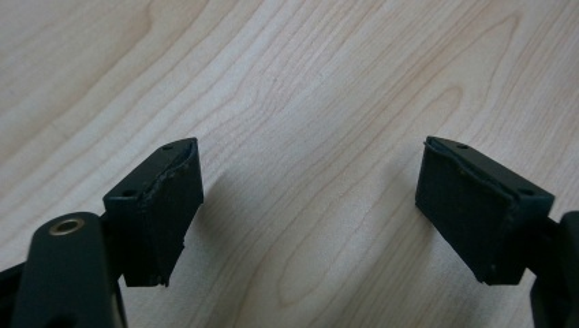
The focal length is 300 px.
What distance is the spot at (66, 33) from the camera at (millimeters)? 133 millimeters
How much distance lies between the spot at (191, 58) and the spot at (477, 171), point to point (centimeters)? 11.3 centimeters
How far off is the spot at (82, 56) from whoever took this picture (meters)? 0.128 meters
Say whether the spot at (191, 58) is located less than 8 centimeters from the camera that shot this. No
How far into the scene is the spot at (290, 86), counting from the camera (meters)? 0.119 meters
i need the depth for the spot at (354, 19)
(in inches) 5.1 inches
